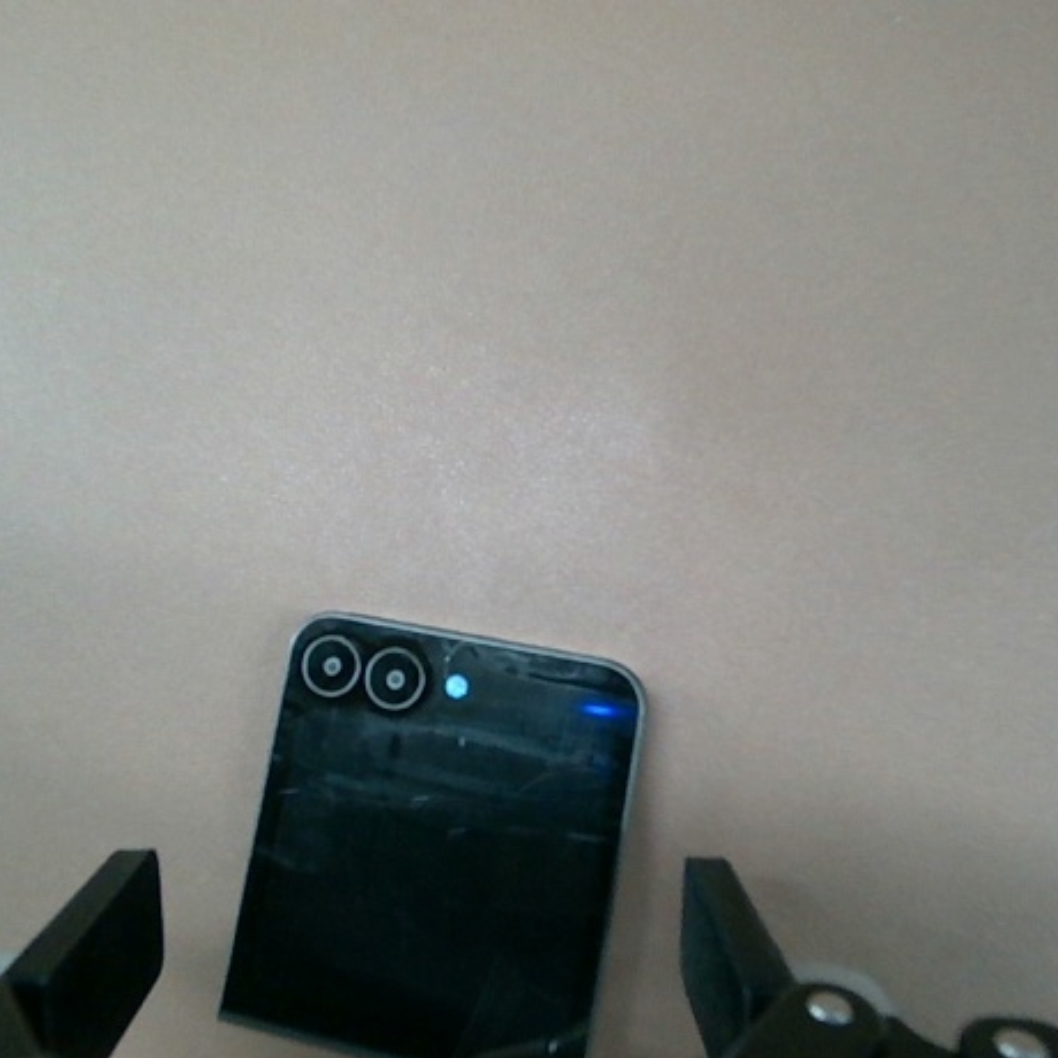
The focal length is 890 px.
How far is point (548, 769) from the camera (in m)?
0.180
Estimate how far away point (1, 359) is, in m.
0.216
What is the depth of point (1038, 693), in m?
0.171
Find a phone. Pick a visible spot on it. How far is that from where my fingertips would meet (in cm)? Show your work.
Where the fingertips would meet: at (430, 879), depth ~ 16.4 cm
Phone: at (424, 914), depth ~ 18.0 cm
Forward = object depth - fingertip depth = 18.0 - 16.4 = 1.6 cm
Right of the fingertips ~ -0.2 cm
Down from the fingertips ~ 1.3 cm
Distance = sqrt(forward**2 + right**2 + down**2) = sqrt(1.6**2 + (-0.2)**2 + 1.3**2) = 2.1 cm
